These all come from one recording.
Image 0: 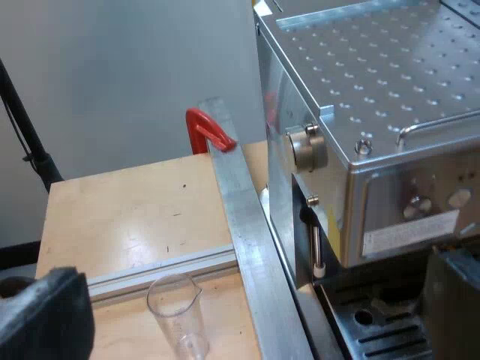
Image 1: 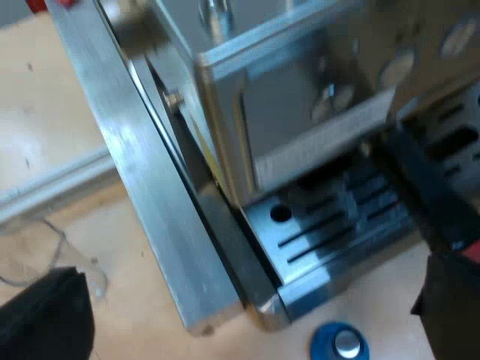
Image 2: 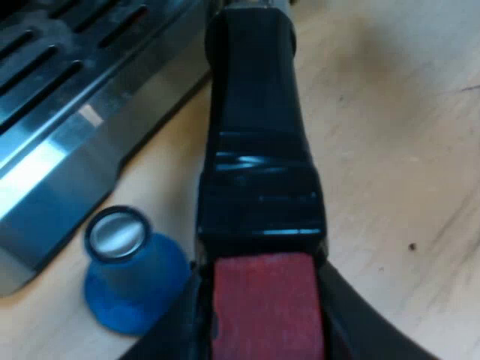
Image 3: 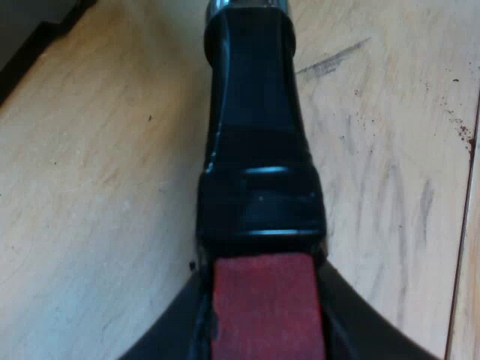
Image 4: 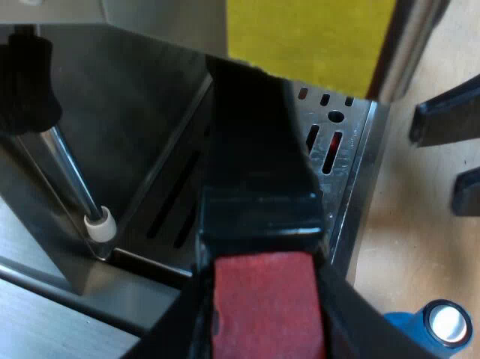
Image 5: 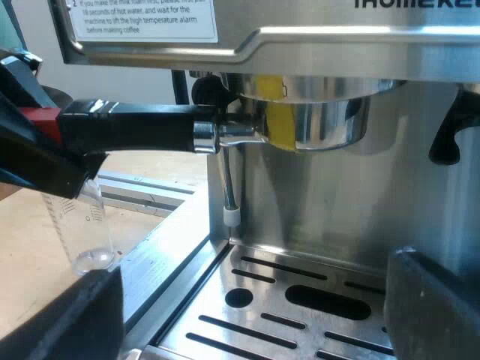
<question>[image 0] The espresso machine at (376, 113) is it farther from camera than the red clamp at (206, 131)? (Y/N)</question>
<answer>N</answer>
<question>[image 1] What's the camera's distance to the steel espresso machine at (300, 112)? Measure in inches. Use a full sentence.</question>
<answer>Along the camera's viewing axis, the steel espresso machine at (300, 112) is 6.9 in out.</answer>
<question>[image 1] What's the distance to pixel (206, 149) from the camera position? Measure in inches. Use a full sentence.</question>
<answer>Pixel (206, 149) sits 8.0 in from the camera.</answer>
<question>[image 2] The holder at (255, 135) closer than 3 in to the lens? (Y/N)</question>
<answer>N</answer>
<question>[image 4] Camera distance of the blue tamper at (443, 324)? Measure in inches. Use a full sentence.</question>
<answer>The blue tamper at (443, 324) sits 8.5 in from the camera.</answer>
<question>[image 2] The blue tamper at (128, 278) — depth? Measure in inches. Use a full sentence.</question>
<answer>Looking through the camera, the blue tamper at (128, 278) is about 7.0 in away.</answer>
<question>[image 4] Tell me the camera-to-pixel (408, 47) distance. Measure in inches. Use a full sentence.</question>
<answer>From where the picture was taken, pixel (408, 47) is about 2.8 in away.</answer>
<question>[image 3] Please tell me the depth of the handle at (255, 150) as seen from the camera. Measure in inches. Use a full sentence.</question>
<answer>The range from the camera to the handle at (255, 150) is 3.8 in.</answer>
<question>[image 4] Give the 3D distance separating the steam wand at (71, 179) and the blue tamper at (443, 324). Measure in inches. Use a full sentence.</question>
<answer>The segment joining the steam wand at (71, 179) and the blue tamper at (443, 324) has a length of 7.1 in.</answer>
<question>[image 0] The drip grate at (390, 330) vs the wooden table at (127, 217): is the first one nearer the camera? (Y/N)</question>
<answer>Y</answer>
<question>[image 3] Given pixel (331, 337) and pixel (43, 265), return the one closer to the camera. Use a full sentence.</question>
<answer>In the comparison between pixel (331, 337) and pixel (43, 265), the closer to the camera is pixel (331, 337).</answer>
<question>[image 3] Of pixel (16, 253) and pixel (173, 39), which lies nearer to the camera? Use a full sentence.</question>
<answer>Of the two, pixel (16, 253) and pixel (173, 39), the one nearest the camera is pixel (16, 253).</answer>
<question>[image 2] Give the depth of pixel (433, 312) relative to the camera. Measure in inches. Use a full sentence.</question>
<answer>The range from the camera to pixel (433, 312) is 9.1 in.</answer>
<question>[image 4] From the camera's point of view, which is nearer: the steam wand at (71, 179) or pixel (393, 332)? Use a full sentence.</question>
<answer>Of the steam wand at (71, 179) and pixel (393, 332), the shallower in depth is pixel (393, 332).</answer>
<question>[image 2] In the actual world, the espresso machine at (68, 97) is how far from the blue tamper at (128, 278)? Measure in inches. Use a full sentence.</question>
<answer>The segment joining the espresso machine at (68, 97) and the blue tamper at (128, 278) has a length of 3.6 in.</answer>
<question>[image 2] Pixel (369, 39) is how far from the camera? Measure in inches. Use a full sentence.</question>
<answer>Pixel (369, 39) is at a depth of 12.7 in.</answer>
